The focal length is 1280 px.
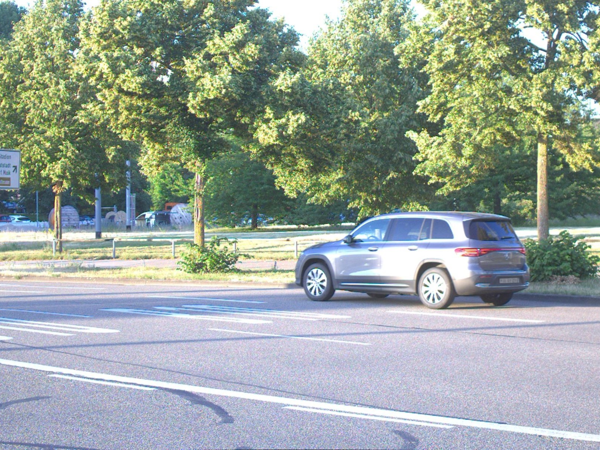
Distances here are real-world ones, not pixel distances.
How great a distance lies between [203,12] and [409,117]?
773 centimetres

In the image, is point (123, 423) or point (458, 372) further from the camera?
point (458, 372)

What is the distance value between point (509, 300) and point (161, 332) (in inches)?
358

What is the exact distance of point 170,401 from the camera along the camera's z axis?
34.5ft

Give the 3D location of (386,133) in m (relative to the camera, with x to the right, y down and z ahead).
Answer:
(2.70, -2.85, 40.39)

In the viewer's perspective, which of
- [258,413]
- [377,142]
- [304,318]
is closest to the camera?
[258,413]

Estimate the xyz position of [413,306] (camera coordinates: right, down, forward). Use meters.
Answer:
(1.98, 1.41, 22.35)

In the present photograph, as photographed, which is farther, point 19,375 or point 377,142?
point 377,142

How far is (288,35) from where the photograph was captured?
33.4 m

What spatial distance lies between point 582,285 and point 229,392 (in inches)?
639

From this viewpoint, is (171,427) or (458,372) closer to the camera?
(171,427)

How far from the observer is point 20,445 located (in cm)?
843

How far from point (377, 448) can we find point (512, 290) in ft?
42.1

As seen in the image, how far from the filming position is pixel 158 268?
36047 millimetres

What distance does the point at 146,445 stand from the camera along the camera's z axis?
8.51 meters

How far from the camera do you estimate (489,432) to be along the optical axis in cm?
924

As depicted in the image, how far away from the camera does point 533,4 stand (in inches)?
1006

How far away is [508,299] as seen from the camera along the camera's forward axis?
79.5 ft

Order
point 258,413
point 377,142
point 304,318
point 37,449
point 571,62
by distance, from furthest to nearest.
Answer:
point 377,142 → point 571,62 → point 304,318 → point 258,413 → point 37,449

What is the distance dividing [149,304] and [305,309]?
299 cm

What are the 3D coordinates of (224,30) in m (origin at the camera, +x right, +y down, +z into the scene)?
(-1.91, -4.88, 32.50)

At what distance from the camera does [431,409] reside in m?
10.3

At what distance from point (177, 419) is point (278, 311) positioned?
1172cm
